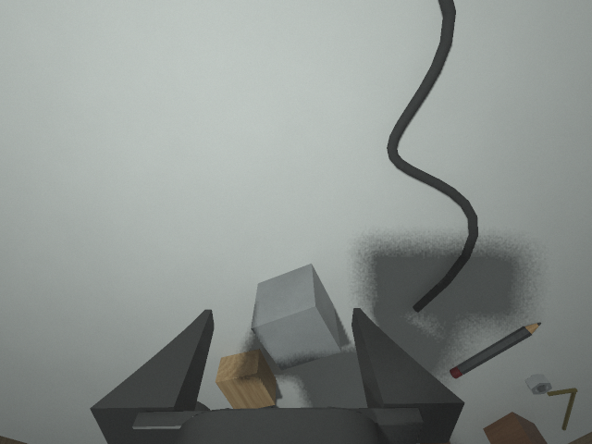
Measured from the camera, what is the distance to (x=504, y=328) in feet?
0.978

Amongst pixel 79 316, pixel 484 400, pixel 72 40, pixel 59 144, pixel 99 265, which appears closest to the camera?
pixel 72 40

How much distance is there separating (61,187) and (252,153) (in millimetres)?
145

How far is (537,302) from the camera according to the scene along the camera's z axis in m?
0.282

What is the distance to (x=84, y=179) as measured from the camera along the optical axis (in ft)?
0.733

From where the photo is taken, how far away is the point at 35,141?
0.691 feet

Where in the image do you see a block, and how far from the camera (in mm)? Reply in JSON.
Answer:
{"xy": [295, 318], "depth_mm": 220}

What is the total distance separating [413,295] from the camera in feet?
0.910

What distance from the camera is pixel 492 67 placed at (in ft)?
0.629

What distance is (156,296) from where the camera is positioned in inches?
10.83

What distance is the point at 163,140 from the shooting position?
0.691 feet

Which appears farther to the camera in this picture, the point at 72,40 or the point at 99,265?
the point at 99,265

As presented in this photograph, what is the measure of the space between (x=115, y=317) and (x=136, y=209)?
0.121 meters

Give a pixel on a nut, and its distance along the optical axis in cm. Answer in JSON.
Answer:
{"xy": [538, 384], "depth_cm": 32.2}

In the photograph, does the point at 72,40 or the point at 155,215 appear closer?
the point at 72,40

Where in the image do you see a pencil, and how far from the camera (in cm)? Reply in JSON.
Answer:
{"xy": [494, 350], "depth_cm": 30.1}

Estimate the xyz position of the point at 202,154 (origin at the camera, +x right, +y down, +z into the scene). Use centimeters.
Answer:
(-6.6, -4.7, 21.6)

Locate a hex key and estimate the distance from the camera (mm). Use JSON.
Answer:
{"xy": [570, 402], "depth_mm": 350}

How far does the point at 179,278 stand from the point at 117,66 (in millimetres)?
165

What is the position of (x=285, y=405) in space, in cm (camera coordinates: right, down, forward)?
(-1.2, 21.1, 35.2)

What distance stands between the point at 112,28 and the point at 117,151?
0.245ft
